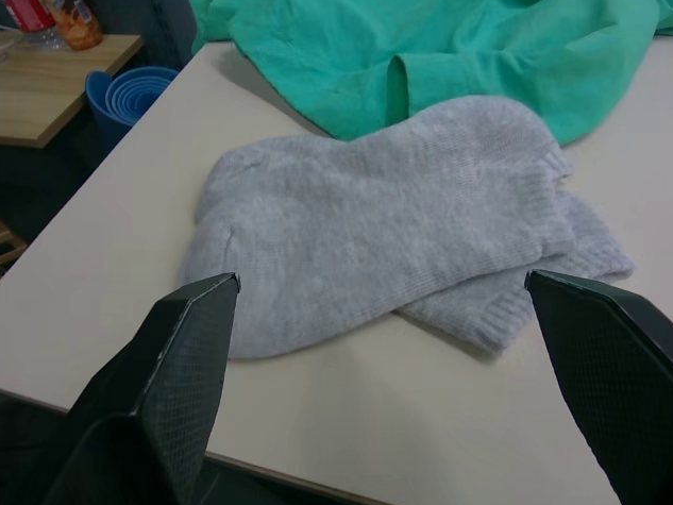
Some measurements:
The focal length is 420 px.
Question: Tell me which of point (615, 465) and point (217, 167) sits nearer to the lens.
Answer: point (615, 465)

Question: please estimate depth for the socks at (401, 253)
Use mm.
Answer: 177

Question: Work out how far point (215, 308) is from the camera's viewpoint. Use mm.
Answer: 85

